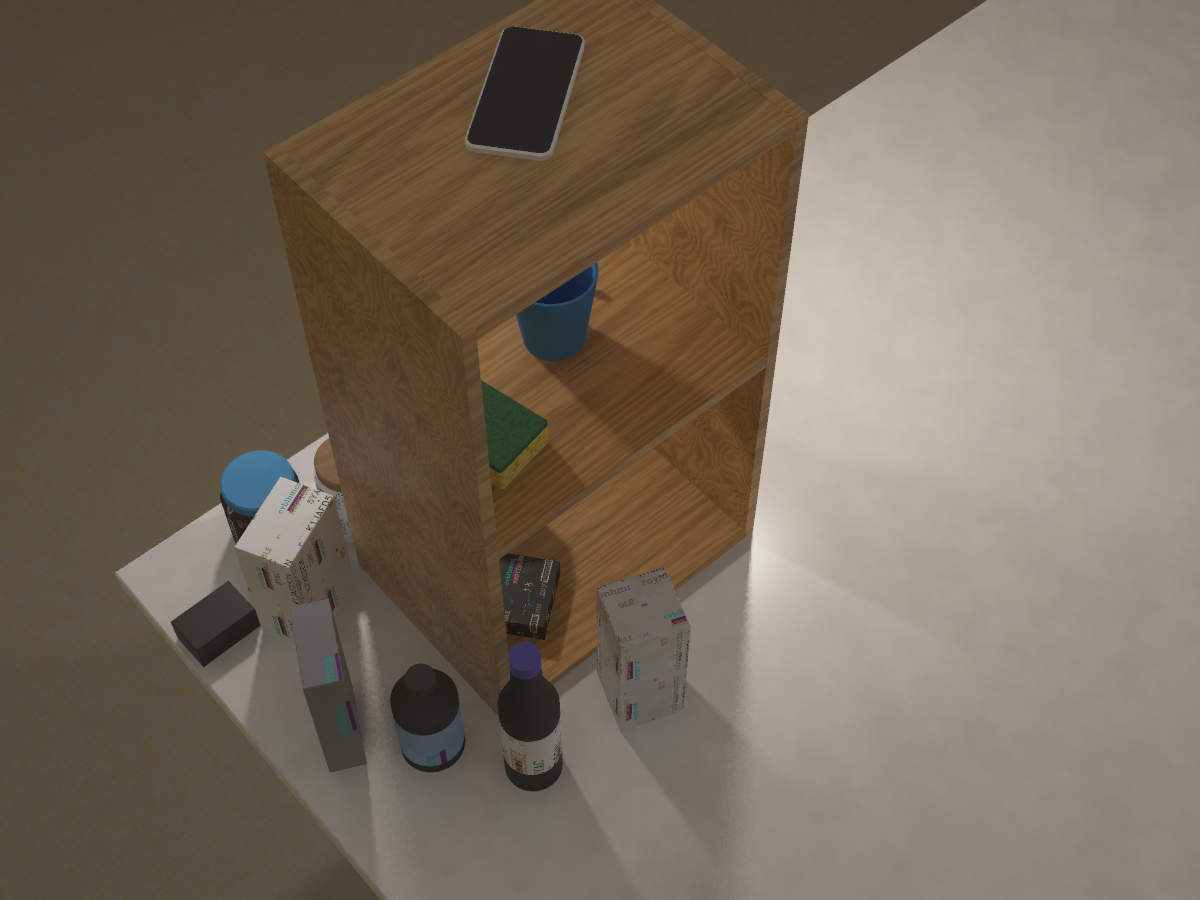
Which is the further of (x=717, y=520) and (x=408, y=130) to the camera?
(x=717, y=520)

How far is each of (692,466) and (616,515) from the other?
10.2 cm

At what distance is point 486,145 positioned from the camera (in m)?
1.306

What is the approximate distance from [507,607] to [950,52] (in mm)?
1109

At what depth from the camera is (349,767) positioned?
167.9cm

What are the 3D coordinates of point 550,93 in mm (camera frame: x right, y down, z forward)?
(-41, -293, 1341)

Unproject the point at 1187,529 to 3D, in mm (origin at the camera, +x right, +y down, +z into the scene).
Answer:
(666, 90, 1849)

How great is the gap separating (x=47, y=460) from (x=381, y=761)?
128.9 centimetres

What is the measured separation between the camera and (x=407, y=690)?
5.223 feet

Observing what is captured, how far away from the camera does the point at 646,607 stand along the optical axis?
1585mm

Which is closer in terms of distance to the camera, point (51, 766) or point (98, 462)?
point (51, 766)

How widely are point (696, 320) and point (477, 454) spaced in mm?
373

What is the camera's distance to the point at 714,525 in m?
1.838

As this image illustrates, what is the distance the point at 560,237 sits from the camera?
125.8 centimetres

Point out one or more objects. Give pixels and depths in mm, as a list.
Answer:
- bottle [428, 718]: 1594 mm

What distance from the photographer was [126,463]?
2722 mm

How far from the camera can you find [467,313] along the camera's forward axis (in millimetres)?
1214

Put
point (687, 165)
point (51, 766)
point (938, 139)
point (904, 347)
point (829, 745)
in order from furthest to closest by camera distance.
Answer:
1. point (51, 766)
2. point (938, 139)
3. point (904, 347)
4. point (829, 745)
5. point (687, 165)
